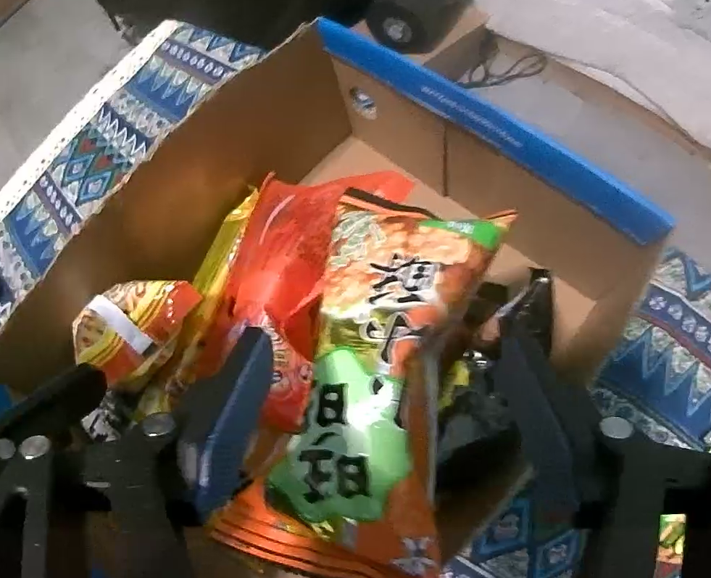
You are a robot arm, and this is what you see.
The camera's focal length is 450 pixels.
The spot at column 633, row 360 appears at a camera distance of 23.3 cm.
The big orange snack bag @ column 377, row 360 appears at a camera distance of 14.0 cm.
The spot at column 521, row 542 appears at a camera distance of 21.1 cm.
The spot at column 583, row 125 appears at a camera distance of 74.6 cm.
